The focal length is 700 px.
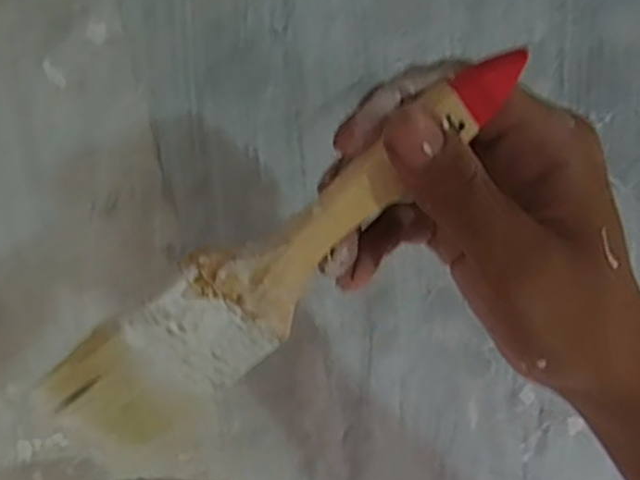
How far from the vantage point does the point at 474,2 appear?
0.36 meters

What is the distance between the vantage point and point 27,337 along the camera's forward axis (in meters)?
0.34

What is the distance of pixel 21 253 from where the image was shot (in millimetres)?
324

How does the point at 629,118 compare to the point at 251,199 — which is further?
the point at 629,118

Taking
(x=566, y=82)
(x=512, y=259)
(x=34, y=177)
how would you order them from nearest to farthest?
1. (x=512, y=259)
2. (x=34, y=177)
3. (x=566, y=82)

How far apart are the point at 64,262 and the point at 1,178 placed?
4.9 centimetres

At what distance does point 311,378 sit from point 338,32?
0.631 feet

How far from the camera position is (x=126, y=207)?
33.6 centimetres

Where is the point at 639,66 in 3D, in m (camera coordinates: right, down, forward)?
(0.179, -0.097, 0.396)

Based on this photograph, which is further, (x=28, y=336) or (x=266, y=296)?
(x=28, y=336)

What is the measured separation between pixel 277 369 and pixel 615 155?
0.776 ft

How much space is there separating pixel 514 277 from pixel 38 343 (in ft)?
0.80

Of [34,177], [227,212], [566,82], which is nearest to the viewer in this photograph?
[34,177]

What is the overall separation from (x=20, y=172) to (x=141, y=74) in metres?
0.07

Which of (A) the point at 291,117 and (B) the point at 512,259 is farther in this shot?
(A) the point at 291,117

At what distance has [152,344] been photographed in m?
0.22

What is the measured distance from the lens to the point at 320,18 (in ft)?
1.10

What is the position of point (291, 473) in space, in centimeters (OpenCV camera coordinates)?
(-1.7, 14.0, 41.8)

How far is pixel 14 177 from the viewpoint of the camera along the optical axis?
0.31 meters

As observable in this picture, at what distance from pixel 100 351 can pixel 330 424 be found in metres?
0.22

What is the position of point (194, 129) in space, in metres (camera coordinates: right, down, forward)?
(-0.060, -0.053, 0.333)

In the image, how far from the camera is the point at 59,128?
31.3 centimetres

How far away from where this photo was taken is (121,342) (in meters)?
0.22
